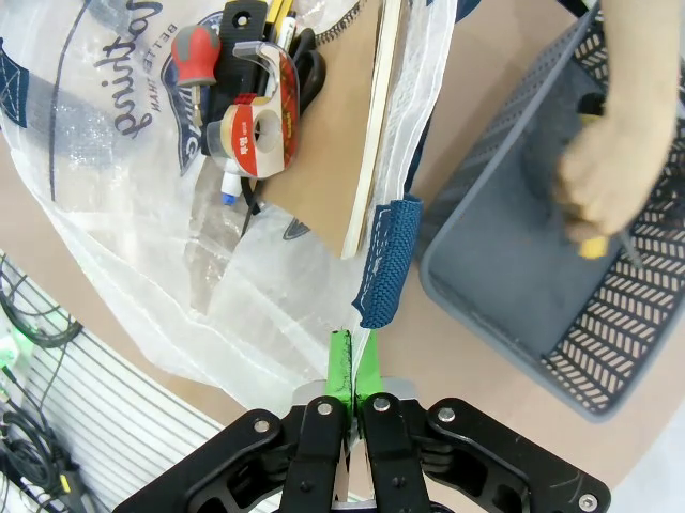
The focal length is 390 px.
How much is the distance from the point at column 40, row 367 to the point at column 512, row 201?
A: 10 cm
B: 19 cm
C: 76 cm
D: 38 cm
C: 76 cm
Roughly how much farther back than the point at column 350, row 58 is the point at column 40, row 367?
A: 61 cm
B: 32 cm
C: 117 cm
B: 32 cm
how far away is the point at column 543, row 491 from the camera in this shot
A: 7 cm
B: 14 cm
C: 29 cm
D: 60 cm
A: 7 cm
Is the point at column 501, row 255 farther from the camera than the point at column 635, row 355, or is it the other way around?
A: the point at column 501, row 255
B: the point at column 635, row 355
A: the point at column 501, row 255
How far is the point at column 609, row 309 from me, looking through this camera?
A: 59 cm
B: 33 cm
B: 33 cm
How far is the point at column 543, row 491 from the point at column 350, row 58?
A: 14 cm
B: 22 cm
B: 22 cm
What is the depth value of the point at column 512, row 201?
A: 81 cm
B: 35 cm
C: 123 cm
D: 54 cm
B: 35 cm
